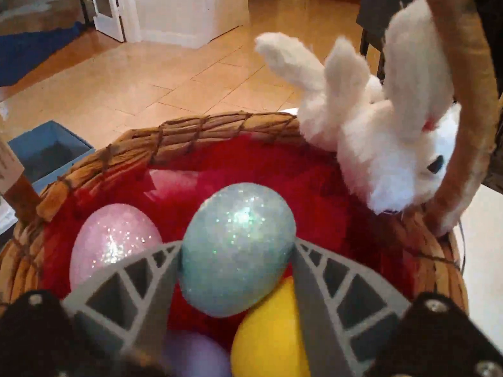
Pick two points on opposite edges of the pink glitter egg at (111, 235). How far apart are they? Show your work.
Actual size: about 3.4 cm
Edges: (71, 257), (148, 217)
Size in pixels = sqrt((148 - 71)^2 + (257 - 217)^2) = 87 px
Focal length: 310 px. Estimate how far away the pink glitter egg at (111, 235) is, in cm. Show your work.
Distance = focal length * actual size / size in pixels = 310 * 3.4 / 87 = 12.1 cm
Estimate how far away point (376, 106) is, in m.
0.151
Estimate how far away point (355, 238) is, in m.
0.174
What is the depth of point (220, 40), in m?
3.162
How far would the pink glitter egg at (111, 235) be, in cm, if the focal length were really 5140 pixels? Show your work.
Distance = focal length * actual size / size in pixels = 5140 * 3.4 / 87 = 200.9 cm
